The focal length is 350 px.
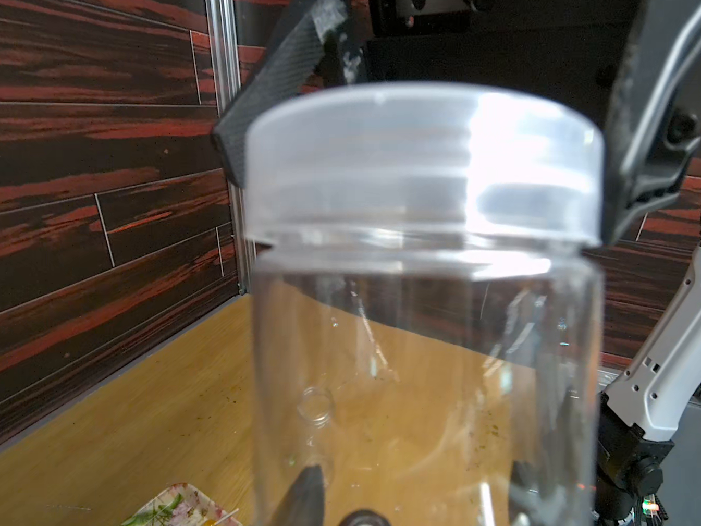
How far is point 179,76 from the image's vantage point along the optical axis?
0.68m

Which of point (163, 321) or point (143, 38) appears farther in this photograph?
point (163, 321)

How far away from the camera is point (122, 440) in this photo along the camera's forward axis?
1.693 ft

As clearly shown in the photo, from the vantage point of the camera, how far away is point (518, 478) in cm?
5.7

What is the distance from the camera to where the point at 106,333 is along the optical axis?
0.63 meters

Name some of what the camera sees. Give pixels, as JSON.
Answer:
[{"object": "screw lid", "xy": [421, 157]}]

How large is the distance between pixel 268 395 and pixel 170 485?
486mm

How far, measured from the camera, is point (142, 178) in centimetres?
64.7

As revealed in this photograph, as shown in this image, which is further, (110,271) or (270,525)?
(110,271)

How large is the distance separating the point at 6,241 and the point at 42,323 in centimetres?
11.2

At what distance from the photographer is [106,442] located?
0.52m

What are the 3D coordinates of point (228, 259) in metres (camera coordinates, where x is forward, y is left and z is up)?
(0.861, 0.267, 0.004)

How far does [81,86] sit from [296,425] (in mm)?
642

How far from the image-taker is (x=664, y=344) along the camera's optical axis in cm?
30.2

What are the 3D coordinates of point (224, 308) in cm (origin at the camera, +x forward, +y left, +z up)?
(81.7, 26.5, -9.7)

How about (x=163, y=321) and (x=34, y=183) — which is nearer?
(x=34, y=183)

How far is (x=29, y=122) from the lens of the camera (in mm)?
509

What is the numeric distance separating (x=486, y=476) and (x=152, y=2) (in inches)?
30.07
